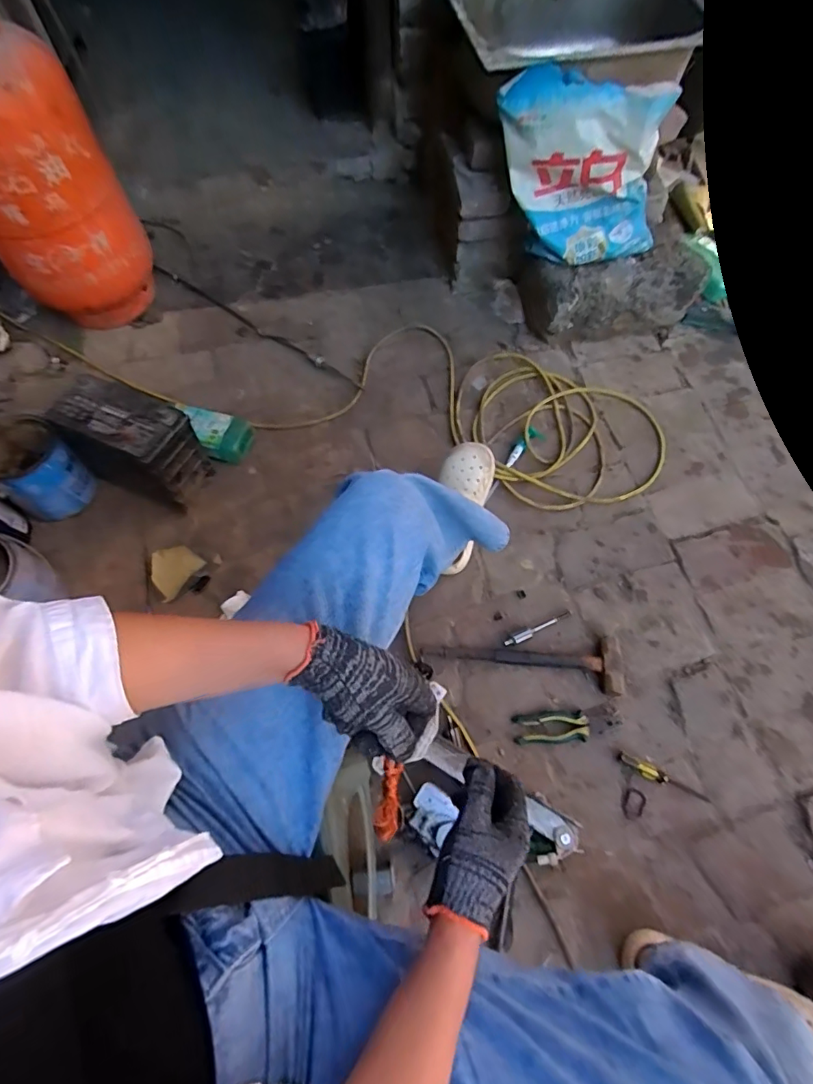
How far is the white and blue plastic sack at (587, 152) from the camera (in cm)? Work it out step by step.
Opposite edges: (575, 71), (576, 266)
Actual size parallel to the image plane ≈ 38.4 cm
Size in pixels = √((576 - 575)² + (266 - 71)²) = 195 px
Focal length ≈ 500 px
Depth = focal length · actual size / size in pixels = 500 · 38.4 / 195 = 98.5 cm
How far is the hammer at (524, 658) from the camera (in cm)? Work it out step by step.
Opposite edges: (420, 649), (625, 693)
Actual size parallel to the image plane ≈ 38.2 cm
Size in pixels = √((625 - 420)² + (693 - 649)²) = 210 px
Depth = focal length · actual size / size in pixels = 500 · 38.2 / 210 = 91.0 cm
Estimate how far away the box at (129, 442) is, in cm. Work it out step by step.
Opposite edges: (52, 404), (213, 473)
Actual size parallel to the image plane ≈ 35.3 cm
Size in pixels = √((213 - 52)² + (473 - 404)²) = 175 px
Depth = focal length · actual size / size in pixels = 500 · 35.3 / 175 = 100.9 cm
